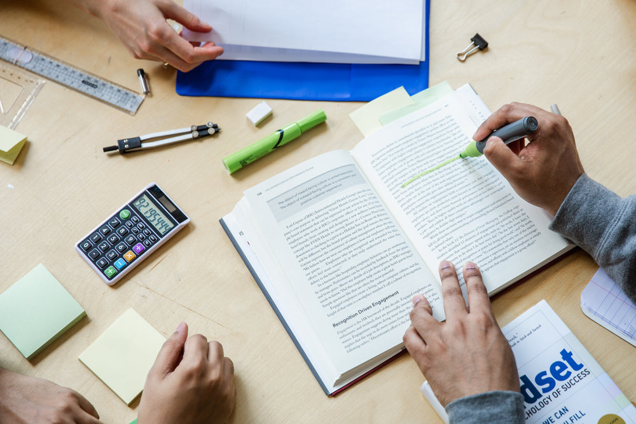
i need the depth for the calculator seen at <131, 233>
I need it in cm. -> The calculator seen at <131, 233> sits about 61.1 cm away.
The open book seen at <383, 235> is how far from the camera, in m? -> 0.596 m or so.
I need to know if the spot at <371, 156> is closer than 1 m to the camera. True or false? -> True
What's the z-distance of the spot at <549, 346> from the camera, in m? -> Looks like 0.570 m.
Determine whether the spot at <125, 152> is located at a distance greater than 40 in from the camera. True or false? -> False
